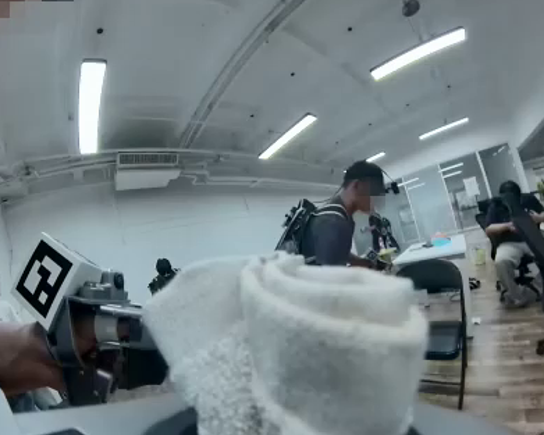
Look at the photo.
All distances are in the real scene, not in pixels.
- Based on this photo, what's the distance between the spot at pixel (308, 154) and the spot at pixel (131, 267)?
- Approx. 4.87 m
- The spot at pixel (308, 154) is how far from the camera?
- Approx. 5.74 m
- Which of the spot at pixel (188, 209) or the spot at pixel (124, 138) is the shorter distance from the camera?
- The spot at pixel (124, 138)
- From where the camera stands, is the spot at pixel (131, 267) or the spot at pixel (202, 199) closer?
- The spot at pixel (131, 267)
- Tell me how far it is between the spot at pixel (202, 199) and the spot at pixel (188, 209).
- Approx. 0.38 m
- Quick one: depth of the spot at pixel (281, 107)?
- Approx. 3.89 m
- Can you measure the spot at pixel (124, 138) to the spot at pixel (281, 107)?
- Approx. 2.67 m
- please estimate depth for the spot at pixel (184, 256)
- Approx. 3.57 m
